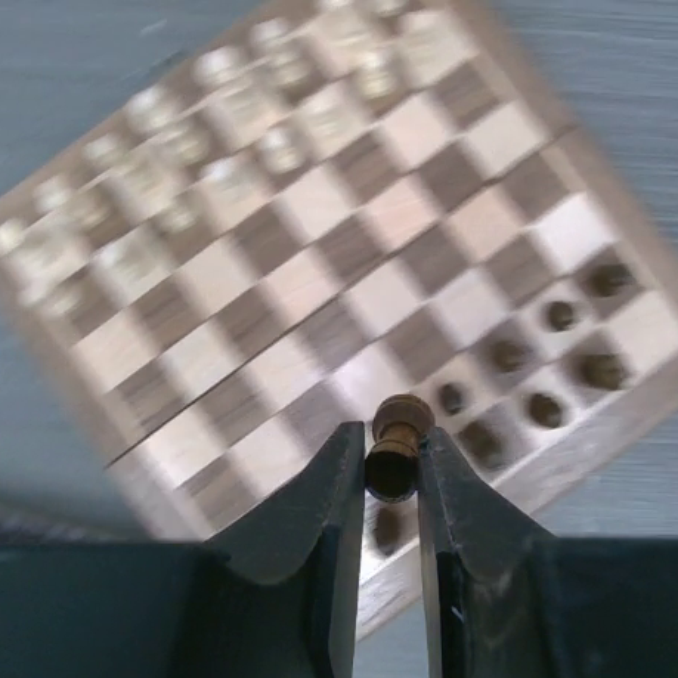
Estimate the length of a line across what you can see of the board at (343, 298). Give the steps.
True size ~ 28.8 cm
Endpoints: (110, 473), (577, 124)
Size in the image = sqrt((577 - 110)**2 + (473 - 124)**2) = 583 px
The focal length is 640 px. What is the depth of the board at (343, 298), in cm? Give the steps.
Depth = focal length * true size / size in the image = 640 * 28.8 / 583 = 31.6 cm
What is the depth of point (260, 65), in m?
0.309
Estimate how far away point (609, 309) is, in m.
0.312
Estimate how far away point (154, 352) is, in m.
0.315
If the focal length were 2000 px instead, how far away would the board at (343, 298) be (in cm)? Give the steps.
Depth = focal length * true size / size in the image = 2000 * 28.8 / 583 = 98.8 cm
